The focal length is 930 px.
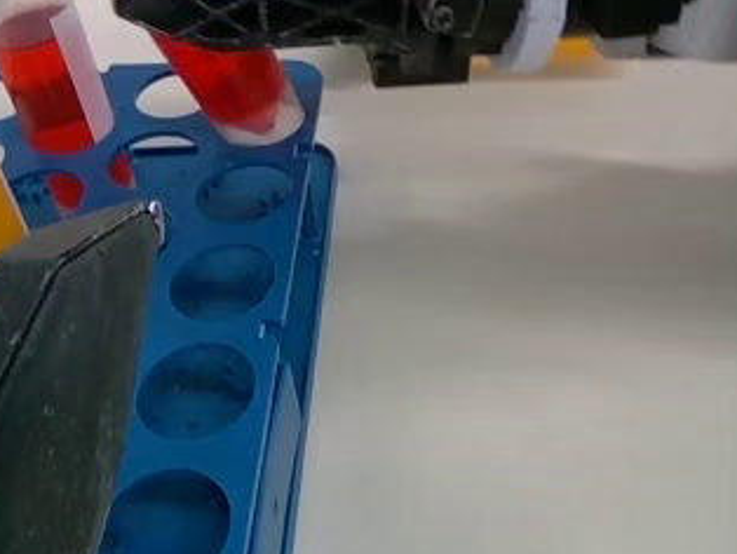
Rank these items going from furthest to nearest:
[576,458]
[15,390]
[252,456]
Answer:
[576,458], [252,456], [15,390]

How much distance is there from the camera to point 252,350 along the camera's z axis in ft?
0.765

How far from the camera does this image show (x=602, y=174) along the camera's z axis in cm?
32.2

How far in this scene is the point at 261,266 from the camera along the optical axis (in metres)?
0.258

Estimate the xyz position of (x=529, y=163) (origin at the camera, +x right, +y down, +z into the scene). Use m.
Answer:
(0.058, -0.041, 0.331)

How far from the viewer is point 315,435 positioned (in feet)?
0.863

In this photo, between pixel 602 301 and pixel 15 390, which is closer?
pixel 15 390

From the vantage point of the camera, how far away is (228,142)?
29.2cm

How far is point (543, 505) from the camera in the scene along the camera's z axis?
0.240 meters

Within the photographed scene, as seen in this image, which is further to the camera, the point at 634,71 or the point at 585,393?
the point at 634,71

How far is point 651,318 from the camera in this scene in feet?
0.902

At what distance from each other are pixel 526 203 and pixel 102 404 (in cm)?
24.7

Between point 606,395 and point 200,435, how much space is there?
0.112m

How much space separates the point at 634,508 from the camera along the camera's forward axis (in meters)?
0.236

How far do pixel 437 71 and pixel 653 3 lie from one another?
0.063m

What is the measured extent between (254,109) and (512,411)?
0.118 meters

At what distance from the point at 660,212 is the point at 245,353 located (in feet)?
0.499

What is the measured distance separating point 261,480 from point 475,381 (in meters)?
0.081

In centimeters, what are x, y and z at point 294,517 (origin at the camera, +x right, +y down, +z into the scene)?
(-1.9, 6.1, 24.3)

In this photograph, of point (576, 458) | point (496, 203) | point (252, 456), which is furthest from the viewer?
point (496, 203)

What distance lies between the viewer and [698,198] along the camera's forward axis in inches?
12.11

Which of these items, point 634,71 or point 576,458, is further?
point 634,71

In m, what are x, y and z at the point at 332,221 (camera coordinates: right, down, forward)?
(-0.012, -0.019, 0.317)
